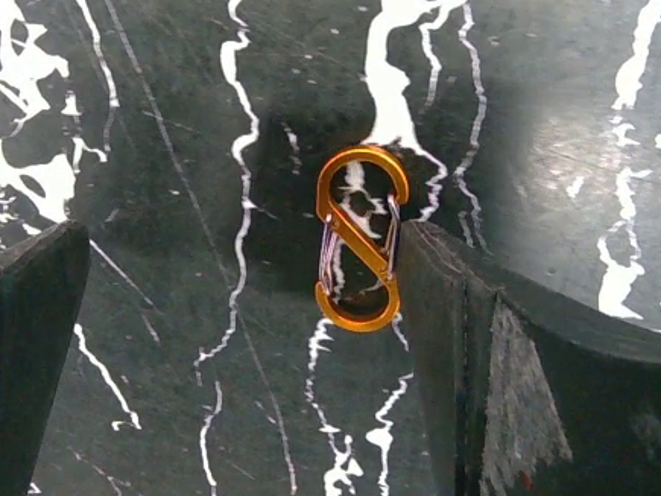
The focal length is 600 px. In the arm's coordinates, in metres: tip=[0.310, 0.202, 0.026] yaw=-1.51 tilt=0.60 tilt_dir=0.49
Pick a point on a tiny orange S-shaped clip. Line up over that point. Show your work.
Tiny orange S-shaped clip: pixel (338, 225)
Going straight down, the gripper lands at: (254, 212)
Offset right in the image ≈ 0.023 m
Offset up in the image ≈ 0.000 m
Image right, in the arm's axes = (cos(yaw), sin(yaw)) = (cos(-1.51), sin(-1.51)) = (0.061, -0.998)
Image up, in the arm's axes = (-sin(yaw), cos(yaw)) = (0.998, 0.061)
Move = offset right · image right + offset up · image up = 0.023 · (0.061, -0.998) + 0.000 · (0.998, 0.061) = (0.001, -0.023) m
Goal = tip + move = (0.310, 0.202) + (0.001, -0.023) = (0.311, 0.179) m
Length of the move = √(0.001² + (-0.023)²) = 0.023 m
Lined up before moving (within 0.02 m)? 0.023 ≥ 0.02, so no
